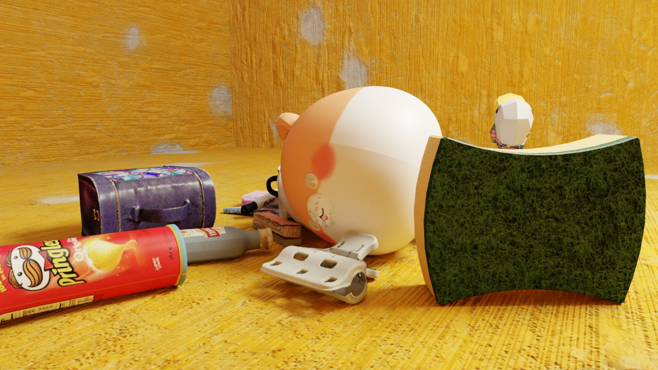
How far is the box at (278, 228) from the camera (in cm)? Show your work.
Edge pixels: (252, 219), (302, 239)
Real size ~ 10.0 cm
Size in pixels = sqrt((302 - 252)**2 + (239 - 219)**2) = 54 px
Focal length ~ 470 px
Depth = focal length * real size / size in pixels = 470 * 10.0 / 54 = 87.0 cm
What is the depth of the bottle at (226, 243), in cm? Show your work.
Edge pixels: (185, 246), (272, 236)
Real size ~ 13.8 cm
Size in pixels = sqrt((272 - 185)**2 + (246 - 236)**2) = 88 px
Depth = focal length * real size / size in pixels = 470 * 13.8 / 88 = 73.7 cm
